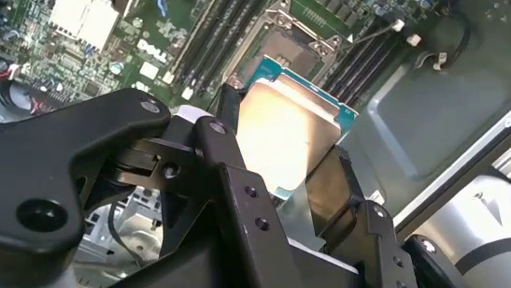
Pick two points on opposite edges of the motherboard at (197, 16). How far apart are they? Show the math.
Actual size ≈ 35.4 cm
Edges: (3, 16), (424, 16)
Apparent size = 424 − 3 = 421 px
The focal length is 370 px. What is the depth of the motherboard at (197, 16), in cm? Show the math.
Depth = focal length × actual size ÷ apparent size = 370 × 35.4 ÷ 421 = 31.1 cm
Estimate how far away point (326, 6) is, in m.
0.305
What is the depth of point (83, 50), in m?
0.319
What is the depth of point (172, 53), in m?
0.323
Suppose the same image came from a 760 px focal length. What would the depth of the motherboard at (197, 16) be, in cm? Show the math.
Depth = focal length × actual size ÷ apparent size = 760 × 35.4 ÷ 421 = 63.9 cm
